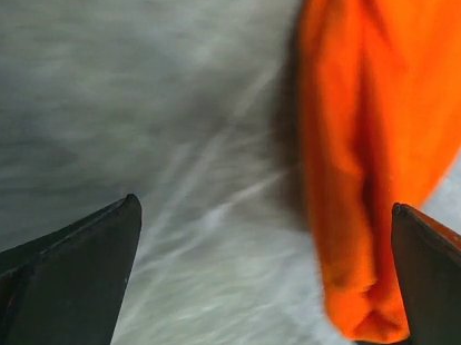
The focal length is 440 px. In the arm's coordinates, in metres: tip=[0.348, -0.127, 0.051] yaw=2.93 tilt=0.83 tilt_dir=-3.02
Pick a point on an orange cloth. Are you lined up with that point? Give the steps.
Orange cloth: pixel (424, 0)
Spot straight below the gripper: (195, 162)
Gap right in the picture ≈ 0.097 m
Gap up in the picture ≈ 0.049 m
Picture right, in the arm's axes = (cos(yaw), sin(yaw)) = (cos(2.93), sin(2.93)) = (-0.978, 0.210)
Picture up, in the arm's axes = (-sin(yaw), cos(yaw)) = (-0.210, -0.978)
Move = gap right × picture right + gap up × picture up = 0.097 × (-0.978, 0.210) + 0.049 × (-0.210, -0.978) = (-0.105, -0.028) m
New position = tip + move = (0.348, -0.127) + (-0.105, -0.028) = (0.243, -0.155) m
Length of the move = √((-0.105)² + (-0.028)²) = 0.109 m
Lined up (within 0.02 m)? 0.109 ≥ 0.02, so no
